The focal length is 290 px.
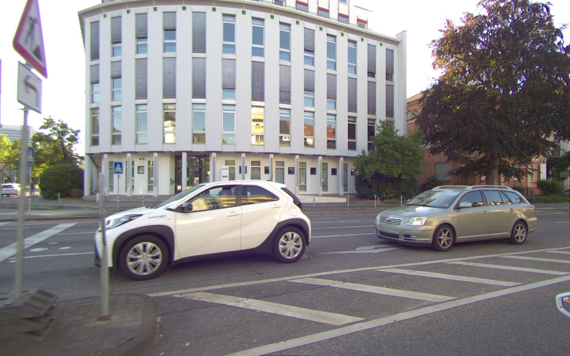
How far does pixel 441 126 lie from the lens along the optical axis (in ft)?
76.2

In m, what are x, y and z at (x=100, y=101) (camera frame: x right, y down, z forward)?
(-15.97, -6.43, 24.98)

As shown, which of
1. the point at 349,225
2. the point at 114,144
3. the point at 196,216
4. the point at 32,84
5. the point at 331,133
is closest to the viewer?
the point at 32,84

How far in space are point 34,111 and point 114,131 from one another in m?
25.4

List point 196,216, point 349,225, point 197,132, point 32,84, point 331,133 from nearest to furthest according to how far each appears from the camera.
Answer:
point 32,84
point 196,216
point 349,225
point 197,132
point 331,133

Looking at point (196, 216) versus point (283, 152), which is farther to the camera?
point (283, 152)

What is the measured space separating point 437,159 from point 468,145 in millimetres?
5105

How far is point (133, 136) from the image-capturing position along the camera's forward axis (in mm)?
24195

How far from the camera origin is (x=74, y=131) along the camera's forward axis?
42.8 meters

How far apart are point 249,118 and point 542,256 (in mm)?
21323

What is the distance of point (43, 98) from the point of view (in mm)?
2838

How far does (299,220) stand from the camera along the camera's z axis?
5.48 metres

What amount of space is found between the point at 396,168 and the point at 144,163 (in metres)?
21.5

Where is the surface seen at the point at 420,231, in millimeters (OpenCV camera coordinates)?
(2976, 1105, 6521)

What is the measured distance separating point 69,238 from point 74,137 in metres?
43.4

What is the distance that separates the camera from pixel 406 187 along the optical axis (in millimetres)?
25533

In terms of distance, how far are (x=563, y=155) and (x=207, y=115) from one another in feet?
151

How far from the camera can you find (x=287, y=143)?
1015 inches

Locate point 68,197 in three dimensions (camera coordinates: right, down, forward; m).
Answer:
(-19.59, 1.49, 26.18)

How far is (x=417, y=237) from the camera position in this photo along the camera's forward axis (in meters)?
6.60

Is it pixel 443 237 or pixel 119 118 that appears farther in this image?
pixel 119 118

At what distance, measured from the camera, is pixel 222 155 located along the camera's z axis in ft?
83.4

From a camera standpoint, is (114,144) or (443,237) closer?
(443,237)
